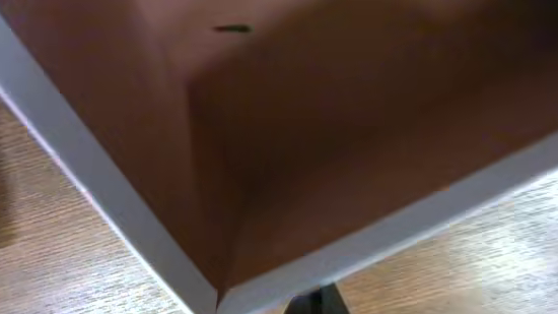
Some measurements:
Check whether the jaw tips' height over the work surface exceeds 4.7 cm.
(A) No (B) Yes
(B) Yes
